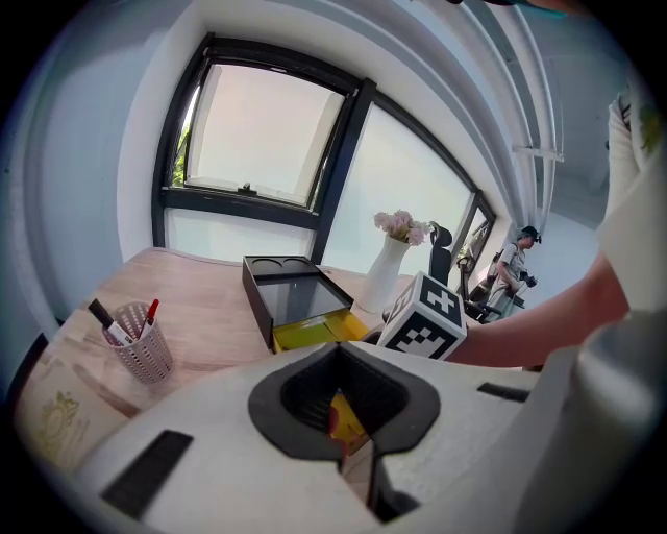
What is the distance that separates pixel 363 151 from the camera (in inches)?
34.27

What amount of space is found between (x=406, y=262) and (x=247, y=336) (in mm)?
1415

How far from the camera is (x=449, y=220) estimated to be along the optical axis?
1.47 meters

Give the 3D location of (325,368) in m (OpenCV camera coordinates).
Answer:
(-0.006, 0.063, 0.087)

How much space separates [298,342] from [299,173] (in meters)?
0.98

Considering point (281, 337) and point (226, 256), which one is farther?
point (226, 256)

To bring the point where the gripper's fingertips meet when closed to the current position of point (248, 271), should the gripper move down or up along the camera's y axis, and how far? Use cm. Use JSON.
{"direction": "up", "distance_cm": 4.0}

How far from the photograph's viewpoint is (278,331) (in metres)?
0.30

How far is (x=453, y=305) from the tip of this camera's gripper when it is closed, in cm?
12.3

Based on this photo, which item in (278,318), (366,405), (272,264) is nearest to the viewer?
(366,405)

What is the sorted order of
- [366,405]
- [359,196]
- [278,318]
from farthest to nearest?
[359,196]
[278,318]
[366,405]

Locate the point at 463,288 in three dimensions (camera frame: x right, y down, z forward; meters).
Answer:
(1.124, 0.196, 1.149)

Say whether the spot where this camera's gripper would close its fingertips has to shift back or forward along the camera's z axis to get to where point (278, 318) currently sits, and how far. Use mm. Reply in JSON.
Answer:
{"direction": "forward", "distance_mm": 162}

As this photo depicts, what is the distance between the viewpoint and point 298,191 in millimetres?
972

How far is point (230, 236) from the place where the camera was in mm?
789

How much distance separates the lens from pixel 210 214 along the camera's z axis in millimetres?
687

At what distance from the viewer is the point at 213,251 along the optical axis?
30.97 inches

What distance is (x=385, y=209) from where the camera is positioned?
3.667 ft

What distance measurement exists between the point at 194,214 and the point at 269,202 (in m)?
0.42

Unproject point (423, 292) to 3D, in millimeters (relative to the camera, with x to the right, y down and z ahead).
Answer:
(88, 26, 143)

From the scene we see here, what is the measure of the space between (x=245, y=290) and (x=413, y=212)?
1.35 meters

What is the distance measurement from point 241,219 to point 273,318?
75.2 centimetres

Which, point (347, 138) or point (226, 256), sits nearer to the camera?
point (347, 138)

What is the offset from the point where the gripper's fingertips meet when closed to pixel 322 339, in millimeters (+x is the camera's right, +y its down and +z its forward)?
(-35, 108, 215)

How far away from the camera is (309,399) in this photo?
7.0 centimetres

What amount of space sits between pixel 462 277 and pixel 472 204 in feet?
3.31

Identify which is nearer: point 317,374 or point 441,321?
point 317,374
